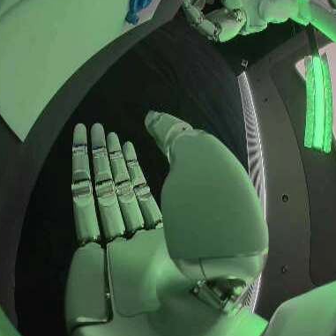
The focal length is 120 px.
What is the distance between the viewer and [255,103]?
5.754ft

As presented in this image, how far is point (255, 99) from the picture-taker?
5.809ft

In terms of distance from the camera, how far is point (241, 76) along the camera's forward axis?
224.1 centimetres

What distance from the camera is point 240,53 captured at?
1.877m

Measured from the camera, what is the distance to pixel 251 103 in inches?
72.78

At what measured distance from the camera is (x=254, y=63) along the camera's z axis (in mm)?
1913

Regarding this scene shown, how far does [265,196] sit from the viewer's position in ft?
4.084
